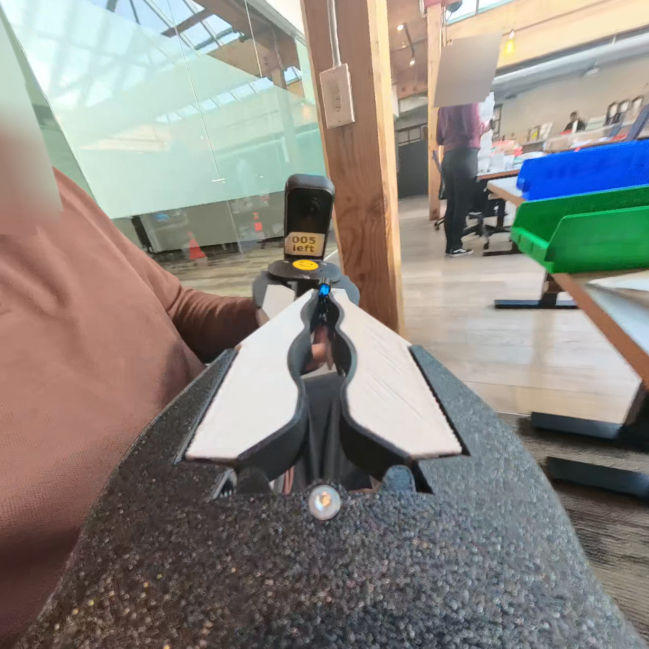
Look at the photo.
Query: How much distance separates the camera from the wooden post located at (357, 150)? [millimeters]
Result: 772 millimeters or so.
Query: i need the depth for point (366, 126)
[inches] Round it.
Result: Close to 29 inches.
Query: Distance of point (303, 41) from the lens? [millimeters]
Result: Approximately 3172 millimeters.
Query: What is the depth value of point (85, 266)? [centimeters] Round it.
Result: That's 29 centimeters.
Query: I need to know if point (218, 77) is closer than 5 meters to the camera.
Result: yes
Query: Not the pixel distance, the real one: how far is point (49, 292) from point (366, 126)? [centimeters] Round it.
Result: It's about 78 centimeters.
